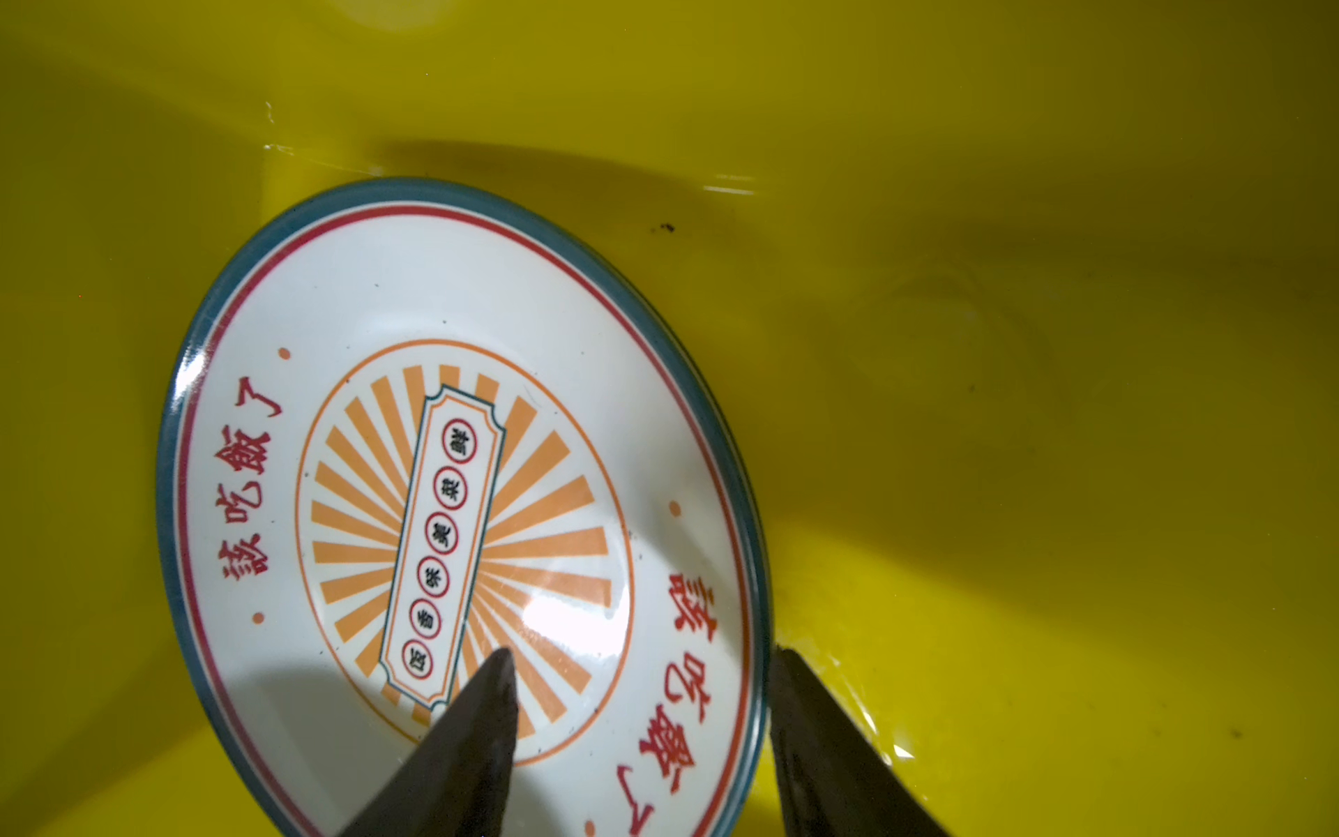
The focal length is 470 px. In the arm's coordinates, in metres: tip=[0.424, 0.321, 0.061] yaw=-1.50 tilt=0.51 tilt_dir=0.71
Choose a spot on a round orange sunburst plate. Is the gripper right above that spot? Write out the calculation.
Round orange sunburst plate: at (453, 472)
Where the gripper would land: (664, 632)
Error right in the picture ≈ -0.065 m
Error up in the picture ≈ 0.031 m
Picture right, in the arm's axes = (cos(yaw), sin(yaw)) = (cos(-1.50), sin(-1.50)) = (0.071, -0.997)
Picture up, in the arm's axes = (-sin(yaw), cos(yaw)) = (0.997, 0.071)
Move = error right · picture right + error up · picture up = -0.065 · (0.071, -0.997) + 0.031 · (0.997, 0.071) = (0.026, 0.067) m
Target = tip + move = (0.424, 0.321) + (0.026, 0.067) = (0.450, 0.388) m
Distance to move = √(0.026² + 0.067²) = 0.072 m
Lined up (within 0.02 m)? 0.072 ≥ 0.02, so no
